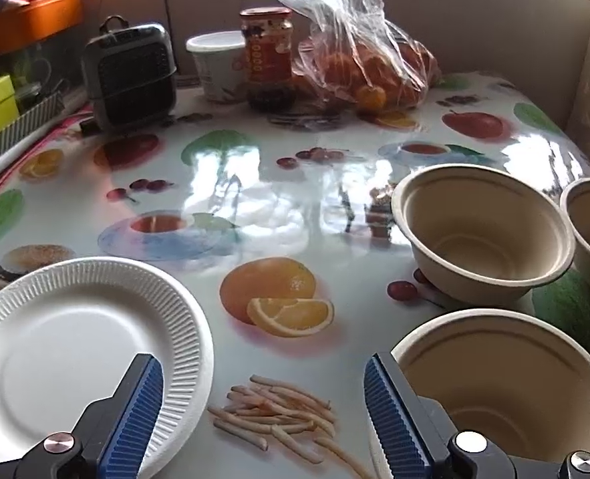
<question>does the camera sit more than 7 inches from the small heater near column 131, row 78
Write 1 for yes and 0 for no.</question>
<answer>1</answer>
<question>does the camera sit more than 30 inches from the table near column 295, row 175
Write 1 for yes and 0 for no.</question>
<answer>0</answer>
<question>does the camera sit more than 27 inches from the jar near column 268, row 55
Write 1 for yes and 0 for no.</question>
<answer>0</answer>
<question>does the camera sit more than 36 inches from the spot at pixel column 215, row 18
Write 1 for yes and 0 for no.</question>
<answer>0</answer>
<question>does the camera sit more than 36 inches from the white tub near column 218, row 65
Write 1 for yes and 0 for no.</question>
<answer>0</answer>
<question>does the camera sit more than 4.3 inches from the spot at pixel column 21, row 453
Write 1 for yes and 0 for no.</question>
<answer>1</answer>
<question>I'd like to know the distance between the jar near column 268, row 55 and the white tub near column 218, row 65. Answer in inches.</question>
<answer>3.3</answer>
